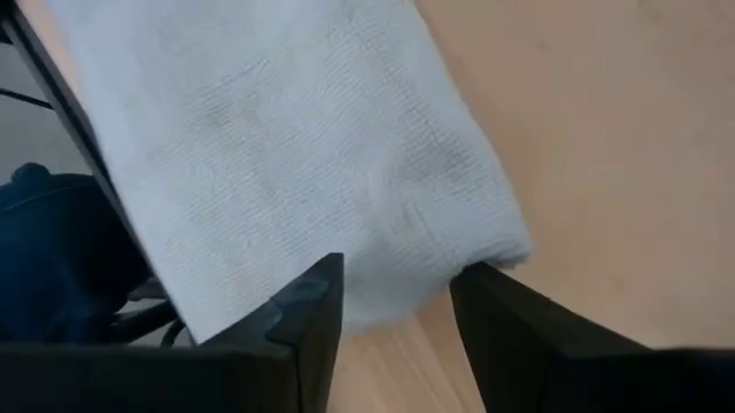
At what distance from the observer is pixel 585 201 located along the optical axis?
0.151 meters

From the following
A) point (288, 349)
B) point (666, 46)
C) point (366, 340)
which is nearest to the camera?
point (288, 349)

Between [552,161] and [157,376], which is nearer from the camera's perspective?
[157,376]

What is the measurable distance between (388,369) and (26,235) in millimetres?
384

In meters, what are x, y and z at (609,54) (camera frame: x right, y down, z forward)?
(0.094, -0.058, 0.143)

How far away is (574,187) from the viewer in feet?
0.497

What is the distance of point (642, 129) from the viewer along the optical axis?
14.2 cm

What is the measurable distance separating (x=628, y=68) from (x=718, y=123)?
3.7 cm

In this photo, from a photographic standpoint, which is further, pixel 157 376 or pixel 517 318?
pixel 517 318

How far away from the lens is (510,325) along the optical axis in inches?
2.87

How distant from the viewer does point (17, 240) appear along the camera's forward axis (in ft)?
1.158

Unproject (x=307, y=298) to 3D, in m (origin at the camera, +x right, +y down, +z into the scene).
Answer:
(-0.011, 0.018, 0.072)

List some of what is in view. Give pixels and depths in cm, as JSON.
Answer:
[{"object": "towel", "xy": [482, 248], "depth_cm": 11.5}]

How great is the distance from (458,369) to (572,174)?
101 millimetres

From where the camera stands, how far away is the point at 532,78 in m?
0.152

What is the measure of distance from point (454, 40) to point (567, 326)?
0.133 meters

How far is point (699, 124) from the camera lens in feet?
0.448

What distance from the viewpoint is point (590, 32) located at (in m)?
0.144
